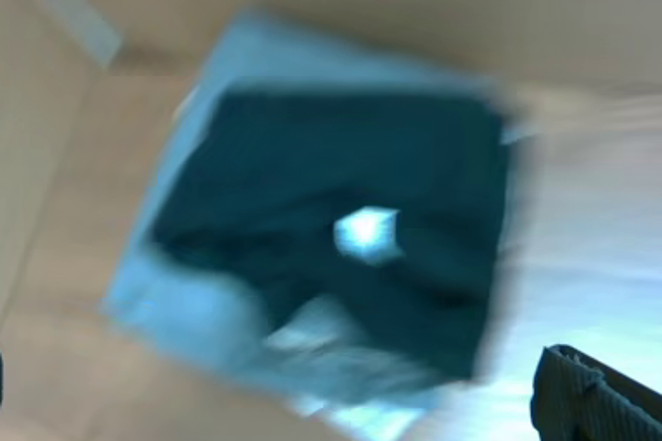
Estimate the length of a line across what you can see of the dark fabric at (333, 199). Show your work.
Actual size: about 22.4 cm
Edges: (189, 157), (497, 248)
Apparent size = sqrt((497 - 189)^2 + (248 - 157)^2) = 321 px
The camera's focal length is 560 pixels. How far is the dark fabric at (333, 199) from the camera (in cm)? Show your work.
Distance from the camera = focal length * actual size / apparent size = 560 * 22.4 / 321 = 39.1 cm
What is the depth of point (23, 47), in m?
0.539
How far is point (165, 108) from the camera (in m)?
0.602
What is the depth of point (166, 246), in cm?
40.5
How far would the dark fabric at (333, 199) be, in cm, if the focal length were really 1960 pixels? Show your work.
Distance from the camera = focal length * actual size / apparent size = 1960 * 22.4 / 321 = 136.8 cm
